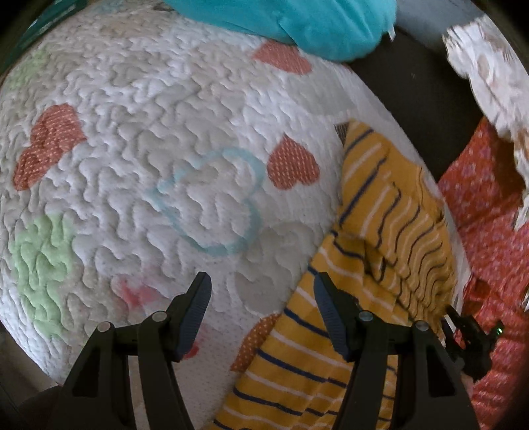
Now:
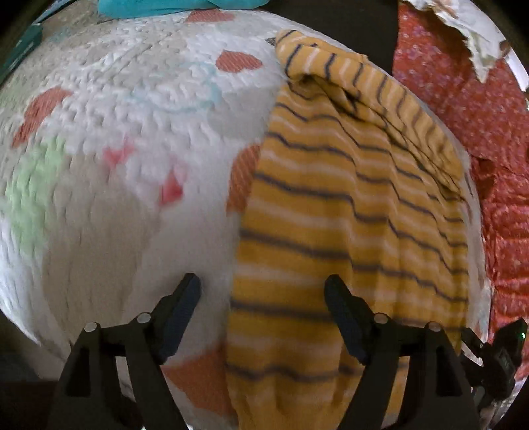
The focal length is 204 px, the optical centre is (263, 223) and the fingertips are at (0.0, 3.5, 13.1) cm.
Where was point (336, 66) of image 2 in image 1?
[392, 216]
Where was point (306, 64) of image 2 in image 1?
[364, 225]
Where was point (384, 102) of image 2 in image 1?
[414, 260]
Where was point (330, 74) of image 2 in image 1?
[381, 239]
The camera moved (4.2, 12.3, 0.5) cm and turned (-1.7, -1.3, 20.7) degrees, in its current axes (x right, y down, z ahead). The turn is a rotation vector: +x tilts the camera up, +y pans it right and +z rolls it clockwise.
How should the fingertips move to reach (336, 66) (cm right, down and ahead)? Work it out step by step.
In image 1: (392, 216)
Lens distortion: too large to triangulate
Estimated depth ~ 17.4 cm
Right of the camera ~ 8.6 cm
Down from the camera ~ -18.2 cm
From the fingertips = (right, down, depth) - fingertips = (8.6, -18.2, 17.4) - (0.0, 3.5, 13.1) = (8.6, -21.7, 4.3) cm
Between the fingers? no
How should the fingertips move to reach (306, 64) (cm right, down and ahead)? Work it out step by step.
In image 1: (364, 225)
Lens distortion: too large to triangulate
Estimated depth ~ 17.0 cm
Right of the camera ~ 4.8 cm
Down from the camera ~ -17.3 cm
From the fingertips = (right, down, depth) - fingertips = (4.8, -17.3, 17.0) - (0.0, 3.5, 13.1) = (4.8, -20.8, 3.9) cm
Between the fingers? no
